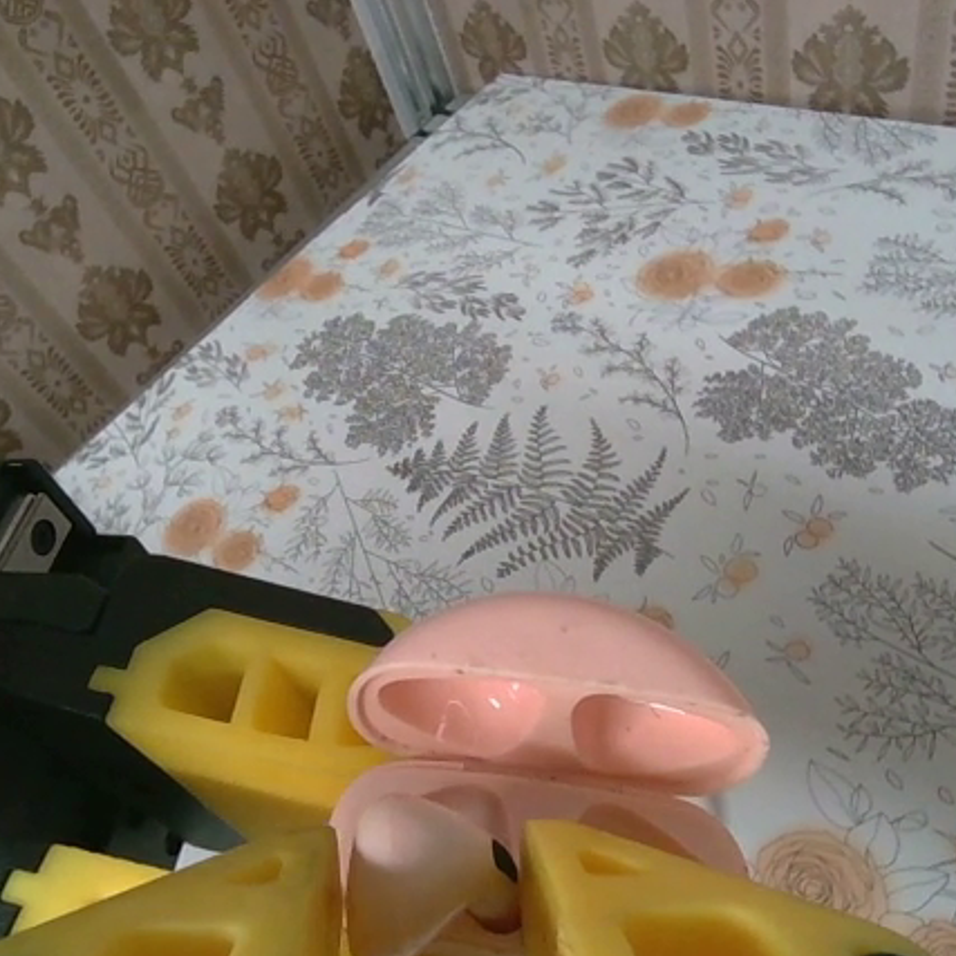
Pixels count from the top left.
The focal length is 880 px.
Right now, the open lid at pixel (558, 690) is 2 centimetres from the gripper tips.
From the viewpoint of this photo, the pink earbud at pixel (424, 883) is 9 centimetres away.
